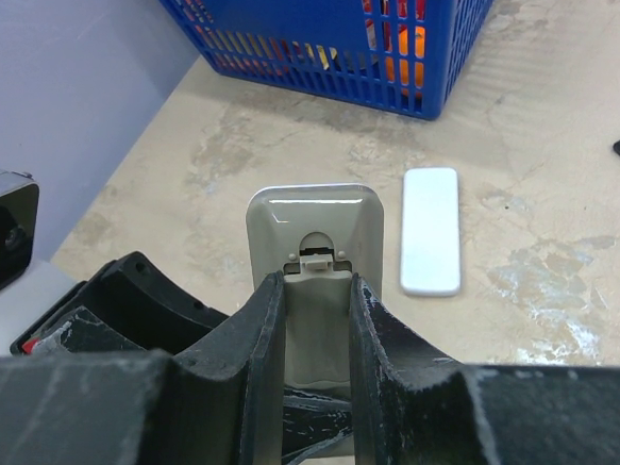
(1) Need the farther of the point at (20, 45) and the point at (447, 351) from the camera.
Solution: the point at (20, 45)
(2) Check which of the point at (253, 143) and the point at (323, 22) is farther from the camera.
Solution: the point at (253, 143)
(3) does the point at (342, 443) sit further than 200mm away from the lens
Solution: no
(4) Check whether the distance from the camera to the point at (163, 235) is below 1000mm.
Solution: yes
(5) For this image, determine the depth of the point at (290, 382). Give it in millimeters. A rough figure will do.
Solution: 167mm
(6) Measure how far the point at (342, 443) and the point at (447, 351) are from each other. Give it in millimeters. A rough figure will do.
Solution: 216mm
